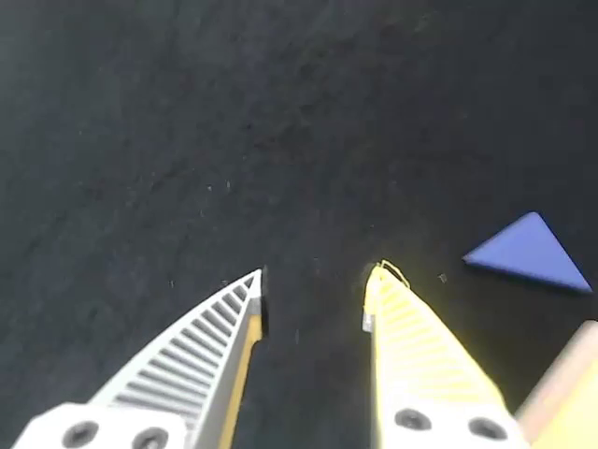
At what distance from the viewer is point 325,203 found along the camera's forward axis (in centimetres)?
24.5

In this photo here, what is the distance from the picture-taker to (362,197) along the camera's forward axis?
0.246 meters

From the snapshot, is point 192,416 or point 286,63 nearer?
point 192,416

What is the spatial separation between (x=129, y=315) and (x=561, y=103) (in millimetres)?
285

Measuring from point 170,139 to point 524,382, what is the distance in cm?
23.9

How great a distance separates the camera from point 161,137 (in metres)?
0.255

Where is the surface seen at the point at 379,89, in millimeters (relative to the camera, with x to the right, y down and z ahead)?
(51, -86, 265)

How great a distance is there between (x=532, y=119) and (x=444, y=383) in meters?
0.229

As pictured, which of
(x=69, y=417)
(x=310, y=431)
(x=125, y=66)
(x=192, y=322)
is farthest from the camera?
(x=125, y=66)

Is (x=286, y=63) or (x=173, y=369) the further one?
(x=286, y=63)

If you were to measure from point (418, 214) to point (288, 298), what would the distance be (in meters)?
0.089

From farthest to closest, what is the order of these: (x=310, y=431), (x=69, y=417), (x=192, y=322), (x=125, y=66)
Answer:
(x=125, y=66) > (x=310, y=431) > (x=192, y=322) > (x=69, y=417)

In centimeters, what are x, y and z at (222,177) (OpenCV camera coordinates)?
(-4.5, -2.9, 24.9)

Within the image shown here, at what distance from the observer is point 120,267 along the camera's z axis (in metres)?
0.235

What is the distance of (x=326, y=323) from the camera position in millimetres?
229

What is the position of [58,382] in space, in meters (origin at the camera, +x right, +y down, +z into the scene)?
(-0.125, 0.081, 0.221)

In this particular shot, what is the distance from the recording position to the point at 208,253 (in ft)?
0.779

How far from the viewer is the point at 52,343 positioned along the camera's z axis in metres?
0.225

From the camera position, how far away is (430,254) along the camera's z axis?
23.8cm

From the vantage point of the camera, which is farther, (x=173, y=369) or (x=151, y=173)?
(x=151, y=173)

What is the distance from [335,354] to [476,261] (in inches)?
3.63

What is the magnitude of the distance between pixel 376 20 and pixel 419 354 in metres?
0.247

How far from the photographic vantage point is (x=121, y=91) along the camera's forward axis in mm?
263
